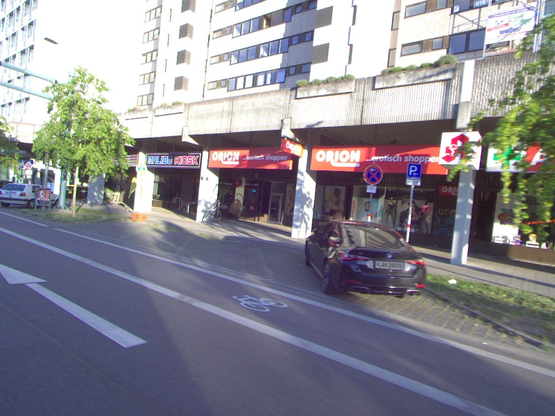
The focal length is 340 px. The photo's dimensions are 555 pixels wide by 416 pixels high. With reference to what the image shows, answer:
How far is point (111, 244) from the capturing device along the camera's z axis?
11.1 meters

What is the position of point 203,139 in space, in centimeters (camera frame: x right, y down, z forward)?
(-442, -395, 2064)

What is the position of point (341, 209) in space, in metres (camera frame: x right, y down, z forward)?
(4.03, 0.09, 21.42)

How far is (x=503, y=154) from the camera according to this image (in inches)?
207

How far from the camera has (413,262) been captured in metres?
6.11

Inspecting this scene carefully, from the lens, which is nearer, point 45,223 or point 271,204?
point 45,223

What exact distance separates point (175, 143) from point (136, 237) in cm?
1388

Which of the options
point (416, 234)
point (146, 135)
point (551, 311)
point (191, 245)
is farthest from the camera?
point (146, 135)

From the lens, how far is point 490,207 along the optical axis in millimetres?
16659

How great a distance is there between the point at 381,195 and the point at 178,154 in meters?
14.4

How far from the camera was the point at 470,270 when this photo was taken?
11416 mm

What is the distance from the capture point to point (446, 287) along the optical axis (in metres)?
8.50

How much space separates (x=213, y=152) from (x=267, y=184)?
20.6 ft

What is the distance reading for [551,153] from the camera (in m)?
6.34

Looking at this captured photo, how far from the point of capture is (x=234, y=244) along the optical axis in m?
13.2

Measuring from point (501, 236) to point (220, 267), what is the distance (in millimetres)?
15174

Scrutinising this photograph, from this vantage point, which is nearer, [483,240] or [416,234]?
[483,240]

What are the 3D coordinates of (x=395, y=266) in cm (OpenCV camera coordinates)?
(217, 104, 620)

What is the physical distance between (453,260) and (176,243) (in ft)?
33.0

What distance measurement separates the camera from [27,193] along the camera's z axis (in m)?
20.3

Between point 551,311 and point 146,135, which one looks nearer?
point 551,311

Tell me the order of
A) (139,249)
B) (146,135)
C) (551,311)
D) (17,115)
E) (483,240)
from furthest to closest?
1. (17,115)
2. (146,135)
3. (483,240)
4. (139,249)
5. (551,311)

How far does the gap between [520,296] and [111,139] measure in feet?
58.2
